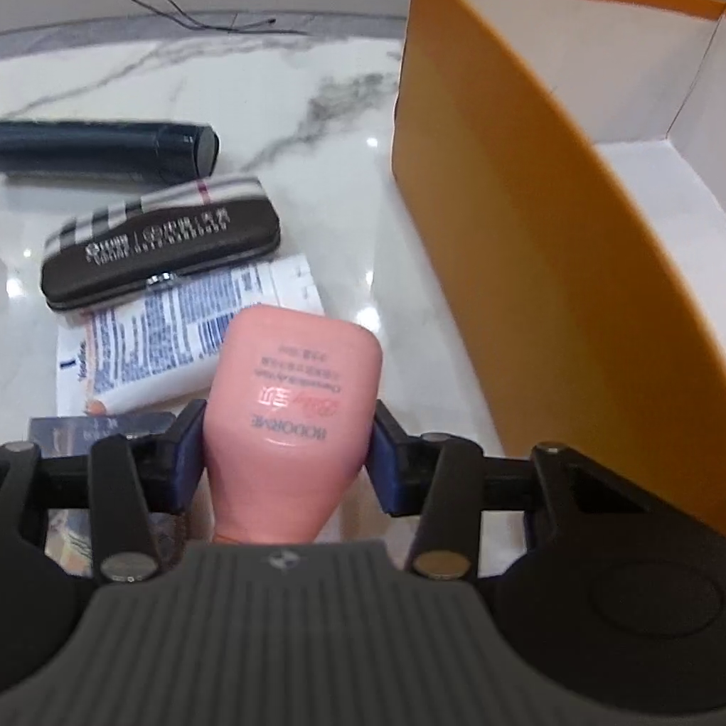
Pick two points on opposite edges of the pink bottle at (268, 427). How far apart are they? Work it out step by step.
Physical size ~ 3.6 cm
Edge pixels: (204, 417), (369, 444)
Size in pixels = sqrt((369 - 204)**2 + (444 - 417)**2) = 167 px
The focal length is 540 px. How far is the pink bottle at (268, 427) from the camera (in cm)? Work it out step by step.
Distance from the camera = focal length * physical size / size in pixels = 540 * 3.6 / 167 = 11.6 cm
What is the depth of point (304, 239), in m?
0.244
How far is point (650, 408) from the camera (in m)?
0.098
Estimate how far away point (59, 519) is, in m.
0.151
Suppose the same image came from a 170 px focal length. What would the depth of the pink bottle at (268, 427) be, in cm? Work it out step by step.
Distance from the camera = focal length * physical size / size in pixels = 170 * 3.6 / 167 = 3.7 cm
